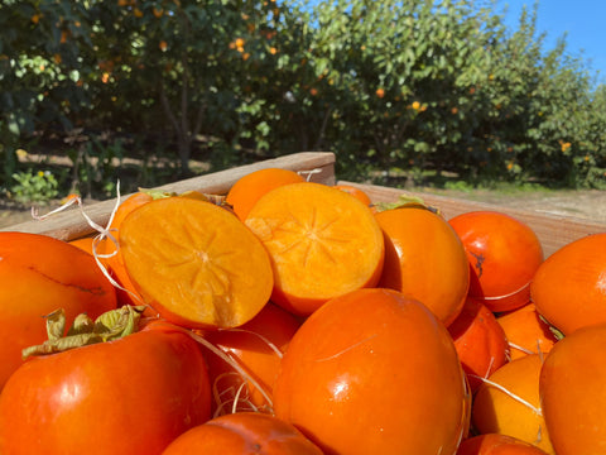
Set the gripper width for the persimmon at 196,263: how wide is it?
7.0 cm

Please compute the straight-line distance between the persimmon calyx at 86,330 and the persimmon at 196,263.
5.3 cm

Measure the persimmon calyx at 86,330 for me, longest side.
5.0 cm

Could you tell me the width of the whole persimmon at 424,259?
6.1 cm

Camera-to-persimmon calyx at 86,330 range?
33.2 cm

